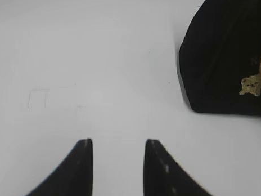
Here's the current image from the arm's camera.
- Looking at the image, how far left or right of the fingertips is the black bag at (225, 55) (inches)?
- With respect to the gripper tips, the lateral displacement of the black bag at (225, 55) is 5.5 inches right.
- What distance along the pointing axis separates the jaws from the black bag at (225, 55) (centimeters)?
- The forward distance from the fingertips along the tool axis to the black bag at (225, 55) is 24.9 centimeters.
